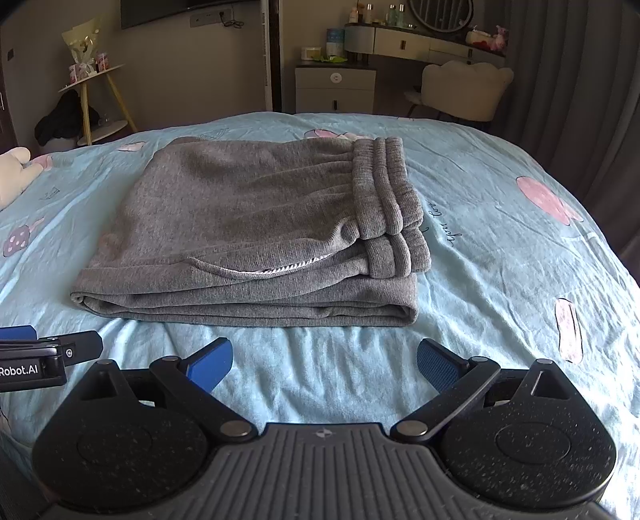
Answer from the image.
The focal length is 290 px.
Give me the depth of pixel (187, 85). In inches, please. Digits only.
58.8

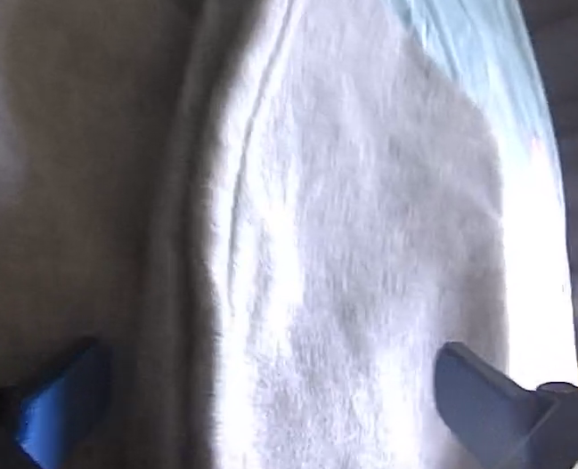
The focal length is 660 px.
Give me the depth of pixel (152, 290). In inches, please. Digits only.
5.7

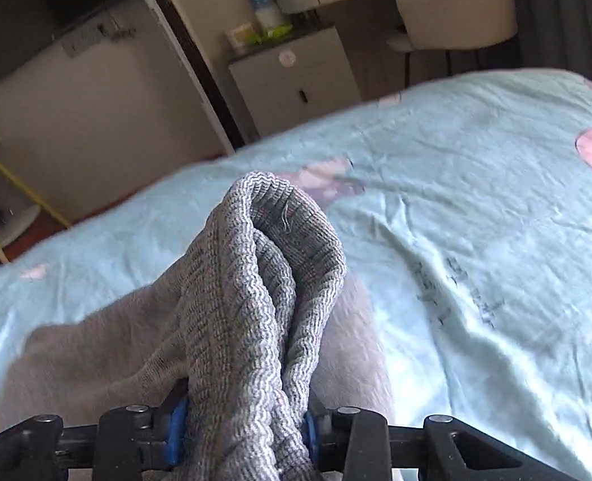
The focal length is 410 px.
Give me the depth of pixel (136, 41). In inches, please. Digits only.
63.3

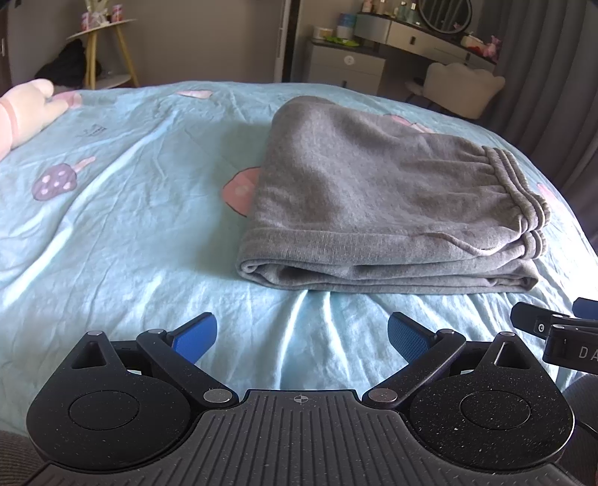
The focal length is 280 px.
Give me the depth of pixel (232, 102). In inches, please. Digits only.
17.1

